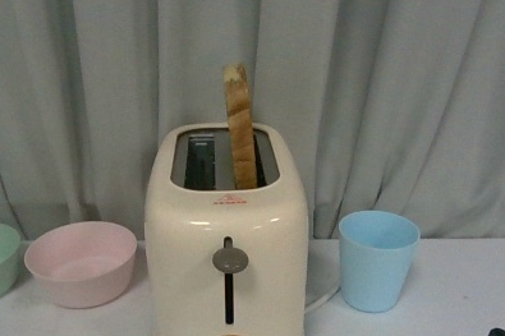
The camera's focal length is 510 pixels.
Pushing the blue cup over toward the cream toaster: left or right, camera view?

Left.

To drag the blue cup away from the centre of the photo, which way should it be pulled, left or right?

Right.

